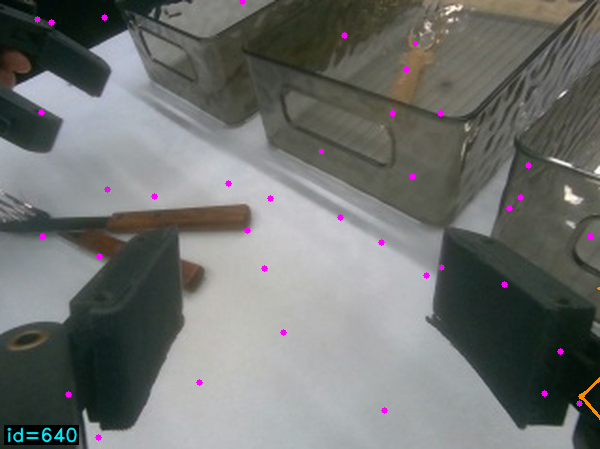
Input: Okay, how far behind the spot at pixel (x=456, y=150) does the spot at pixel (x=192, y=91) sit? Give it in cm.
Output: Roughly 14.8 cm.
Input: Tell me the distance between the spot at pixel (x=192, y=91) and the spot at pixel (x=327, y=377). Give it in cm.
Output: Roughly 26.2 cm.
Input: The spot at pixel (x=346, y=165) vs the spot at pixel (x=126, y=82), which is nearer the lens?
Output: The spot at pixel (x=346, y=165).
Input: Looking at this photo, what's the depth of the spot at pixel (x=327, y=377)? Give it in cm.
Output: Roughly 19.2 cm.
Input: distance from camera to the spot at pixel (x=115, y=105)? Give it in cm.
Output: Roughly 38.7 cm.
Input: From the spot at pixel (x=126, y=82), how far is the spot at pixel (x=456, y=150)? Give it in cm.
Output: Roughly 35.2 cm.
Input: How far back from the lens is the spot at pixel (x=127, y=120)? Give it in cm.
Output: Roughly 36.6 cm.
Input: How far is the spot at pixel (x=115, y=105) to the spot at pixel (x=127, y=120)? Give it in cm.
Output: Roughly 3.8 cm.
